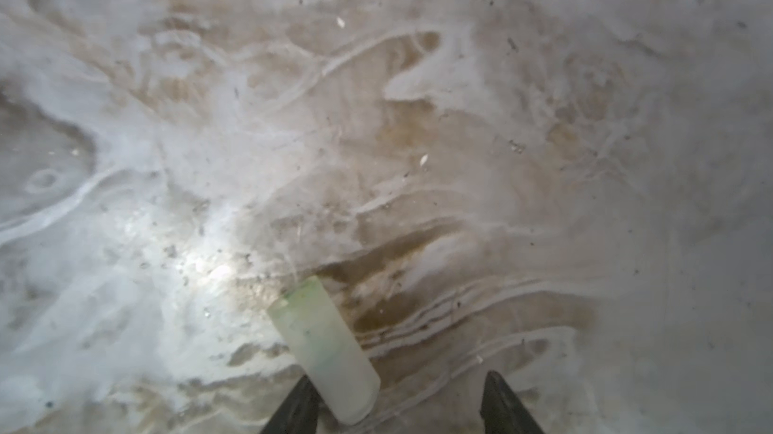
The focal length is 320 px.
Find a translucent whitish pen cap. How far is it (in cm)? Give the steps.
Location: (325, 347)
Opposite edges: (289, 291), (367, 414)
Apparent size = √((367 − 289)² + (414 − 291)²) = 146 px
True size ≈ 4.3 cm
Depth = focal length × true size / apparent size = 320 × 4.3 / 146 = 9.4 cm
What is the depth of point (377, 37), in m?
0.085
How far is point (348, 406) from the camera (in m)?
0.096
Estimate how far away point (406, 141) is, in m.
0.090
